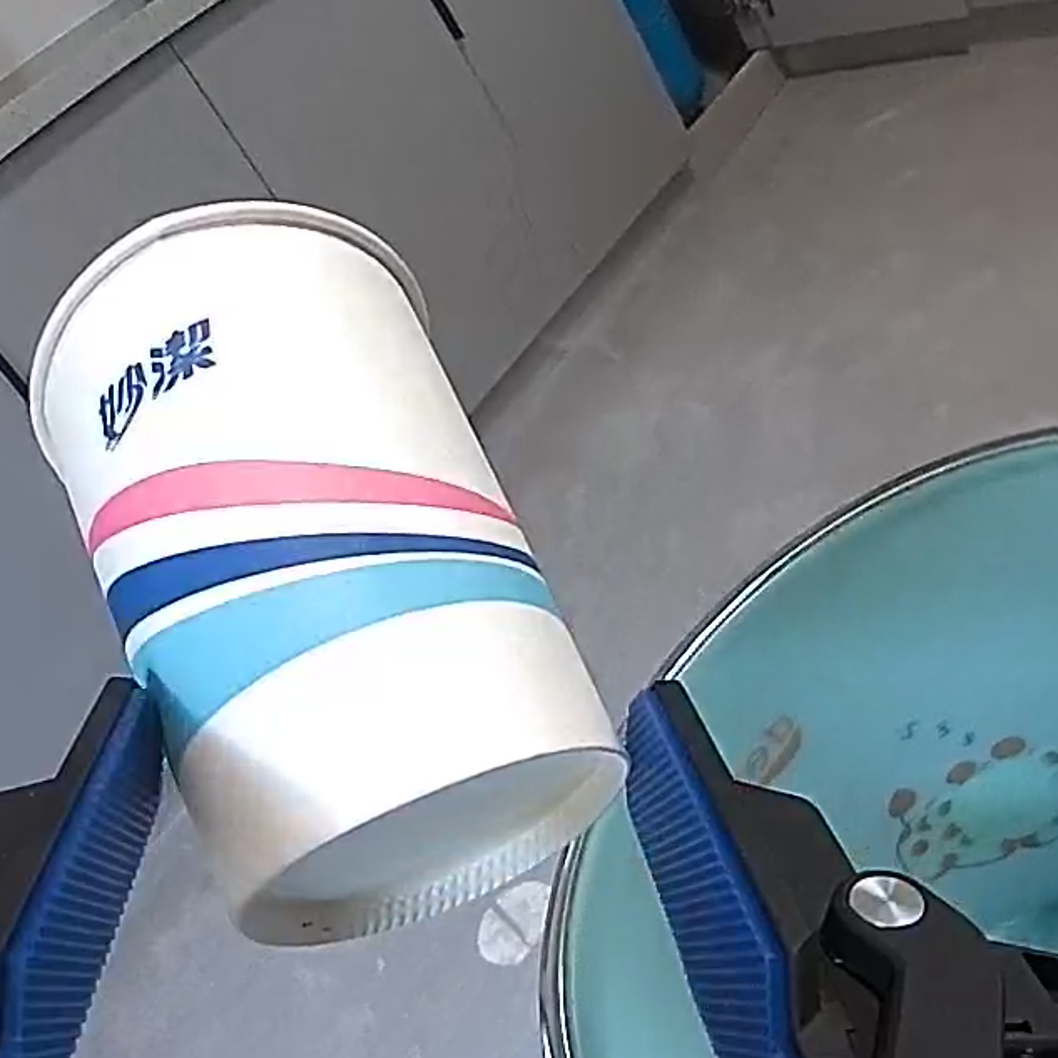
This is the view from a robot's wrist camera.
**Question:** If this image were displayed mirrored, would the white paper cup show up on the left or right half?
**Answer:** Right

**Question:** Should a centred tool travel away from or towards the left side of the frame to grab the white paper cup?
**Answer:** Towards

